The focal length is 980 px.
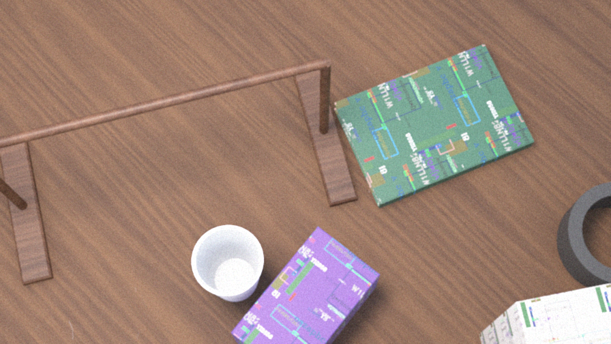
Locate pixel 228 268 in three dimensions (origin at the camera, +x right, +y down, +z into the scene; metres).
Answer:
(-0.078, 0.098, 0.996)

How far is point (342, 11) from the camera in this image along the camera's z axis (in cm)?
108.4

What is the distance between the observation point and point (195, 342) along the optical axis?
978mm

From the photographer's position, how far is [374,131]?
102.4cm

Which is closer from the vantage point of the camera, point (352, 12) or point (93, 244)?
point (93, 244)

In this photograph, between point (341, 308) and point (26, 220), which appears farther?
point (26, 220)

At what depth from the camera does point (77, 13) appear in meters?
1.086

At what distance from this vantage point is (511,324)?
2.731 feet

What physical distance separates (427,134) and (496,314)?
197 millimetres

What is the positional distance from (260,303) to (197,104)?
0.246 m

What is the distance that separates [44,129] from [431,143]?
395 millimetres

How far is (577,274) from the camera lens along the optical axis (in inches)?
38.56

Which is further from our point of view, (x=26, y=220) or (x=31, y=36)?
(x=31, y=36)

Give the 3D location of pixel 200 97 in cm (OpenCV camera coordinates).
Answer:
(-9.1, -6.4, 85.3)

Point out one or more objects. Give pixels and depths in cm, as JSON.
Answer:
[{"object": "box", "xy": [309, 296], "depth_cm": 92.4}, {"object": "cup", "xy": [228, 262], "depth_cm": 99.8}, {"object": "book", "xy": [432, 125], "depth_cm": 102.5}]

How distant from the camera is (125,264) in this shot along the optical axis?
100.2cm

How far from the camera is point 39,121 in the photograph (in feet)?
3.442

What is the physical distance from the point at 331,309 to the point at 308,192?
0.491 feet
